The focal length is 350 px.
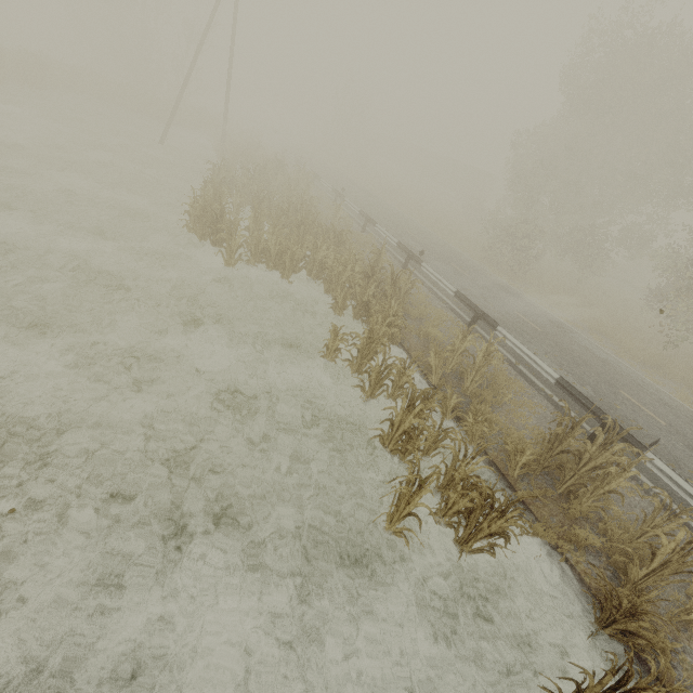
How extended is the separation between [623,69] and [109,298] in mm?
28103

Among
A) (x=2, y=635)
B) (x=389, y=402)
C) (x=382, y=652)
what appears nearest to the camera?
(x=2, y=635)

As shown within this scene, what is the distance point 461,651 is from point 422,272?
46.0ft

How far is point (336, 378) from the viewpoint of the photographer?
28.8 feet

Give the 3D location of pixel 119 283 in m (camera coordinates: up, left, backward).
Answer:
(1.67, 5.98, -9.13)

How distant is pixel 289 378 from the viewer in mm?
8203

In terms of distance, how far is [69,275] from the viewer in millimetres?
8703

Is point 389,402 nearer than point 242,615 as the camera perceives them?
No

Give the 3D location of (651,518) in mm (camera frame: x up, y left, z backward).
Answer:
(-2980, -5292, -6016)

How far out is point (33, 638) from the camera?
3562mm

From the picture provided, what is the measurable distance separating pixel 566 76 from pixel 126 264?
28.5 metres

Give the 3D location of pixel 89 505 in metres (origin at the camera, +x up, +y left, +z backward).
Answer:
(-2.16, 3.51, -4.72)

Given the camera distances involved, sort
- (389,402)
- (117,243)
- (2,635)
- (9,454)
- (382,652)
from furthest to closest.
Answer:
(117,243), (389,402), (9,454), (382,652), (2,635)

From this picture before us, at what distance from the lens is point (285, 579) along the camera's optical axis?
4.73m

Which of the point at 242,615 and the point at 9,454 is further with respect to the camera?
the point at 9,454

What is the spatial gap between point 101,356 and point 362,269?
769 centimetres

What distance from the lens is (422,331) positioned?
1073 cm

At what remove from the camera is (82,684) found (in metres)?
3.42

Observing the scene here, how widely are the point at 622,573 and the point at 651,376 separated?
12.8m

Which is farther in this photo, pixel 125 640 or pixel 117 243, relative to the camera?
pixel 117 243

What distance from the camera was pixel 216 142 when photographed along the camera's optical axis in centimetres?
2686
